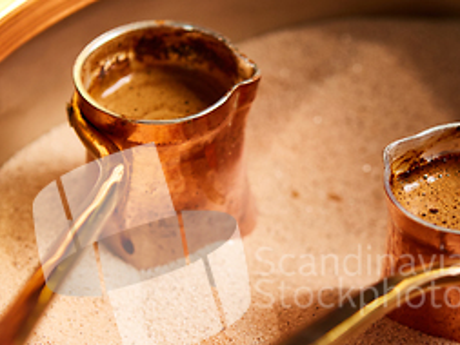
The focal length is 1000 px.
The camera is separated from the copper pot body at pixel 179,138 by 34 cm.
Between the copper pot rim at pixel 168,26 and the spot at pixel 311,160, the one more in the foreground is the copper pot rim at pixel 168,26.
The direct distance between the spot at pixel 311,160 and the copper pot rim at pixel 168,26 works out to 10 cm.
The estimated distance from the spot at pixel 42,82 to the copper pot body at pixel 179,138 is 8 cm.
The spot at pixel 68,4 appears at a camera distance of 38 cm.
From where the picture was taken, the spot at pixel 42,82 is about 40 cm away.
